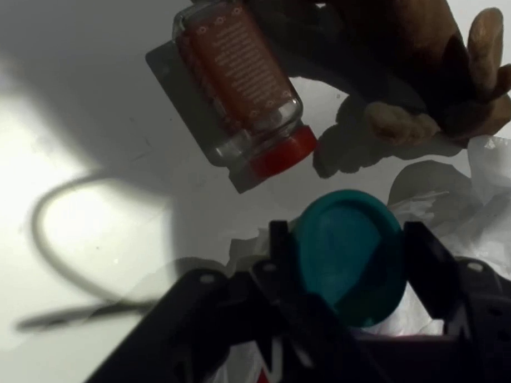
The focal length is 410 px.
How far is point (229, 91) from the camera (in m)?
0.237
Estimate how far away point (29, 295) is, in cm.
24.9
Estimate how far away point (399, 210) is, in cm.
25.9
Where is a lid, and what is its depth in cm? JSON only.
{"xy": [349, 254], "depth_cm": 15.9}
